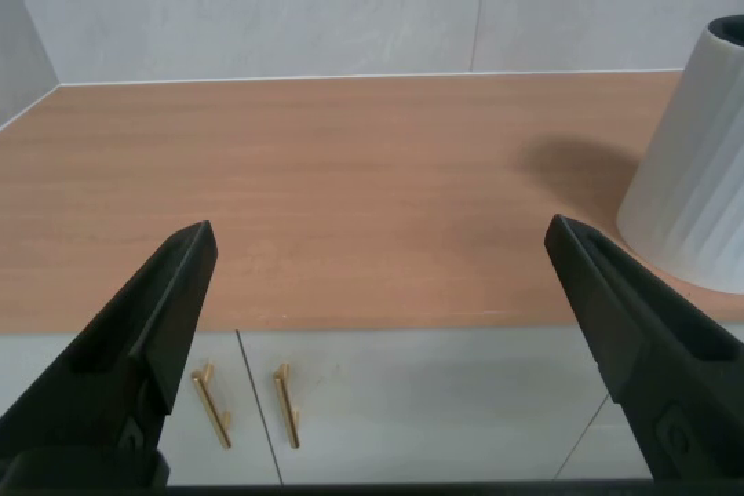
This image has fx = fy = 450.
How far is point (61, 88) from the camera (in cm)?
82.1
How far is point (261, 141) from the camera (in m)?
0.637
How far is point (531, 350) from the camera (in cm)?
42.5
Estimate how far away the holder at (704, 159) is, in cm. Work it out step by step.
True span ≈ 21.4 cm
Edges: (704, 29), (704, 287)
Span in the image = 287 − 29 = 258 px
Depth = focal length × true span ÷ span in the image = 450 × 21.4 ÷ 258 = 37.3 cm
